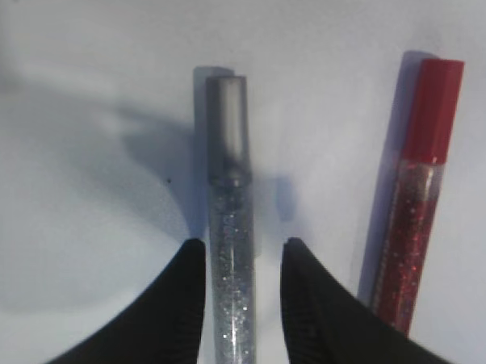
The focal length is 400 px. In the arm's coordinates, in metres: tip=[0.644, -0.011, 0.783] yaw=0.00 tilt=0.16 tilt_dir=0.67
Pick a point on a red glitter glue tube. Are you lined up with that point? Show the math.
Red glitter glue tube: at (425, 148)
Where the gripper would land: (240, 253)
Offset right in the picture ≈ 0.059 m
Offset up in the picture ≈ 0.033 m
Picture right, in the arm's axes = (cos(yaw), sin(yaw)) = (cos(0.00), sin(0.00)) = (1.000, 0.000)
Picture up, in the arm's axes = (-sin(yaw), cos(yaw)) = (0.000, 1.000)
Move = offset right × picture right + offset up × picture up = 0.059 × (1.000, 0.000) + 0.033 × (0.000, 1.000) = (0.059, 0.033) m
Target = tip + move = (0.644, -0.011) + (0.059, 0.033) = (0.703, 0.022) m
Length of the move = √(0.059² + 0.033²) = 0.068 m
Lined up (within 0.02 m)? 0.068 ≥ 0.02, so no
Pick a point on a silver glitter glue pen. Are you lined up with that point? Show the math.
Silver glitter glue pen: at (230, 199)
Where the gripper would land: (240, 253)
Offset right in the picture ≈ -0.004 m
Offset up in the picture ≈ 0.018 m
Picture right, in the arm's axes = (cos(yaw), sin(yaw)) = (cos(0.00), sin(0.00)) = (1.000, 0.000)
Picture up, in the arm's axes = (-sin(yaw), cos(yaw)) = (0.000, 1.000)
Move = offset right × picture right + offset up × picture up = -0.004 × (1.000, 0.000) + 0.018 × (0.000, 1.000) = (-0.004, 0.018) m
Target = tip + move = (0.644, -0.011) + (-0.004, 0.018) = (0.640, 0.007) m
Length of the move = √((-0.004)² + 0.018²) = 0.018 m
Lined up (within 0.02 m)? 0.018 < 0.02, so yes
